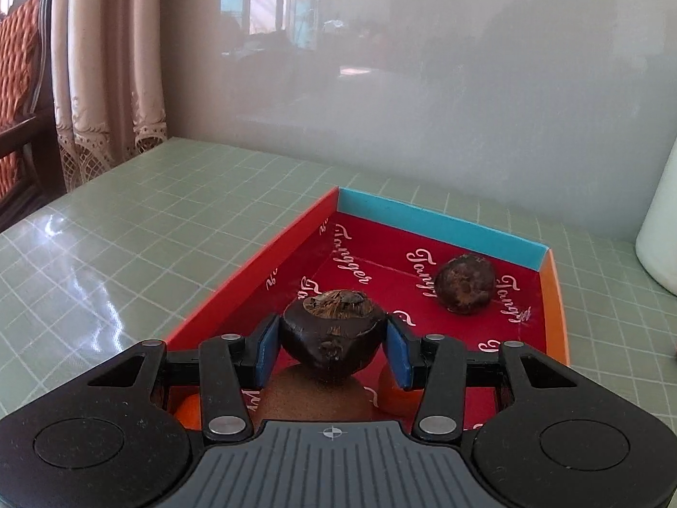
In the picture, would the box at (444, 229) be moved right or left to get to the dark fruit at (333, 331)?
Left.
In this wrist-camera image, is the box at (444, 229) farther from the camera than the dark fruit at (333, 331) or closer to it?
Farther.
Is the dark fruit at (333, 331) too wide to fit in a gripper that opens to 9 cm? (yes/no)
No.
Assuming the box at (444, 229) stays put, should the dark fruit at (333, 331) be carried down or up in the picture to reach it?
Up.
